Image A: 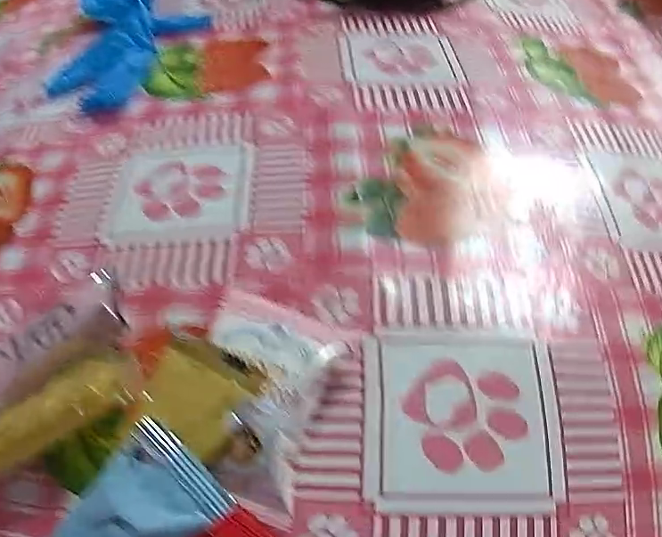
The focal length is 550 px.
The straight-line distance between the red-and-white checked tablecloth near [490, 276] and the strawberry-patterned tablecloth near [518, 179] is 6.7cm.
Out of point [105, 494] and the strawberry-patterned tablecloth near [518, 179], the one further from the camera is the strawberry-patterned tablecloth near [518, 179].
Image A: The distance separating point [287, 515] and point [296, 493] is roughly 0.9cm.
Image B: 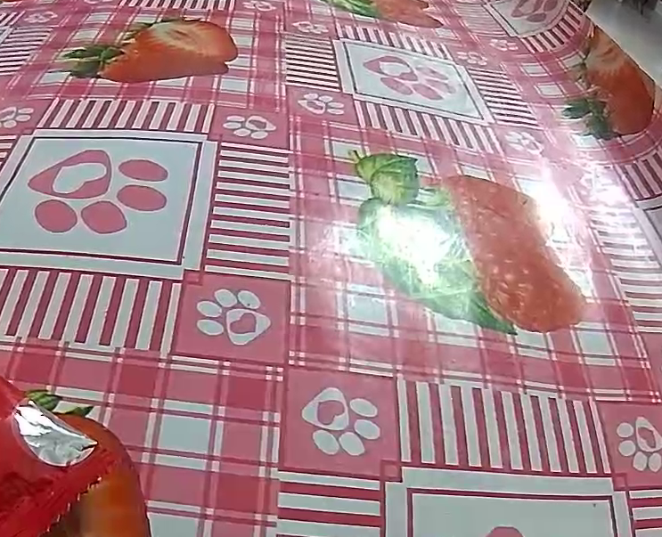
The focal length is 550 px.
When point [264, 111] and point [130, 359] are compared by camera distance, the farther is point [264, 111].
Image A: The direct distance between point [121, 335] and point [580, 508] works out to 18.4cm.
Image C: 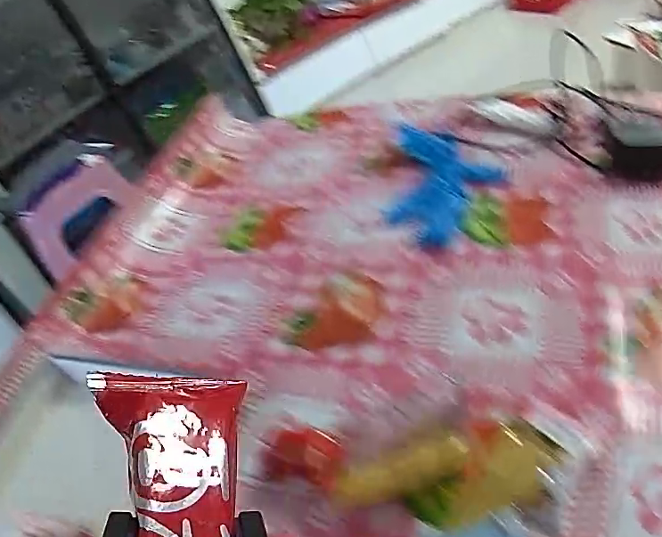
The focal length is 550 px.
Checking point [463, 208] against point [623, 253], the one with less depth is point [623, 253].
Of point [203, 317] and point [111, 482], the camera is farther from point [203, 317].
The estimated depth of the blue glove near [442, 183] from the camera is 49.0cm.
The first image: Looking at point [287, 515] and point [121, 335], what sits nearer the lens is point [287, 515].
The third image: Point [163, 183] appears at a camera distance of 63.5cm.
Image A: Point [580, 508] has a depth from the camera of 16.6cm.
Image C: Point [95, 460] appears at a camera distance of 37.4cm.
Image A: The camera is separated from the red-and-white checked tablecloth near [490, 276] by 22.6cm.
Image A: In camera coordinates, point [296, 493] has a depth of 17.1cm.
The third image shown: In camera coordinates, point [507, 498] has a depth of 25.8cm.
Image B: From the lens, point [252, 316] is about 14.2cm away.
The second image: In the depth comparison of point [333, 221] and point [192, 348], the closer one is point [192, 348].
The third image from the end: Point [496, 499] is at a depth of 16.9cm.
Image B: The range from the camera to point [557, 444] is 13.7cm.
